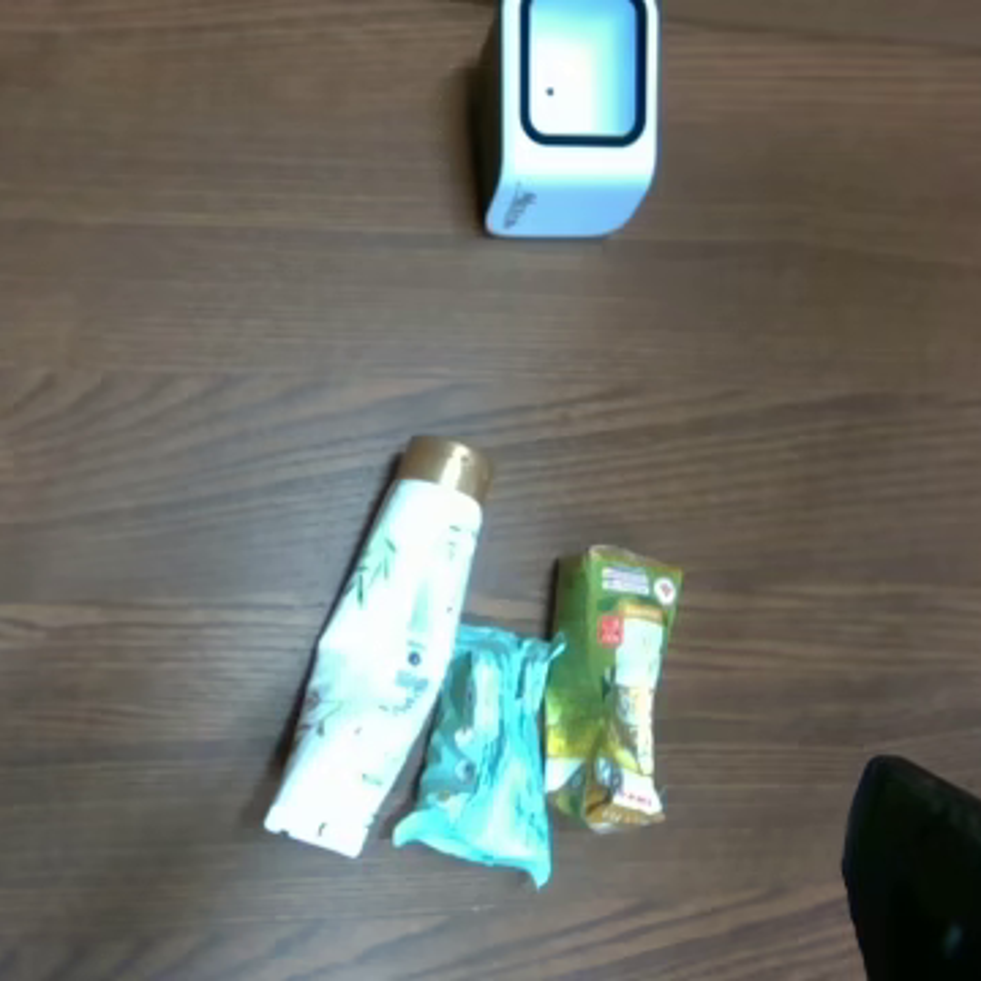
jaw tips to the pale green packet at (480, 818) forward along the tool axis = 9.5 inches
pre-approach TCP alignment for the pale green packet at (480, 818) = 2.1 inches to the right, then 10.1 inches down
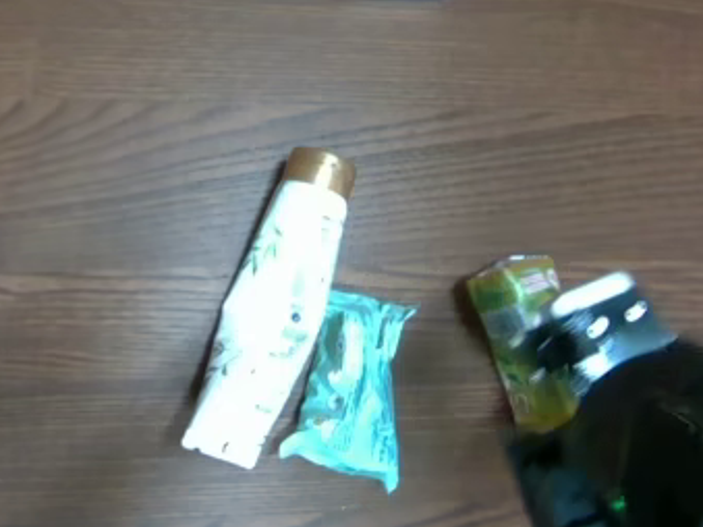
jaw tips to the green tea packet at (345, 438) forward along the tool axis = 9.5 inches
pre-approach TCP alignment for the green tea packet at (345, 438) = 2.1 inches to the right, then 10.1 inches down
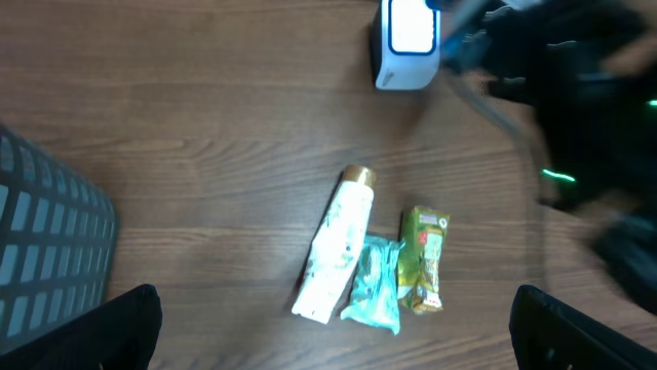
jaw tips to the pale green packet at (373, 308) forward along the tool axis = 9.5 inches
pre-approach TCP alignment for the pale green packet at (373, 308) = 2.1 inches to the right, then 10.1 inches down
